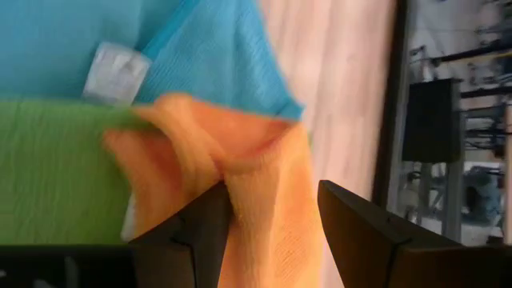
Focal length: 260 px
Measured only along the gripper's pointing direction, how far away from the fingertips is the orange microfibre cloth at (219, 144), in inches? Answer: 0.6 inches
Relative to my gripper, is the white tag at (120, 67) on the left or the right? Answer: left
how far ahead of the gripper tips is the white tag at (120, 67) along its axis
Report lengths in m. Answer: 0.014 meters
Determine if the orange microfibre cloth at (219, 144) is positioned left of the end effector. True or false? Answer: true
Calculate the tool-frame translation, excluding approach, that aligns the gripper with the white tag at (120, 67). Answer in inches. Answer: left by 2.6 inches and up by 1.9 inches
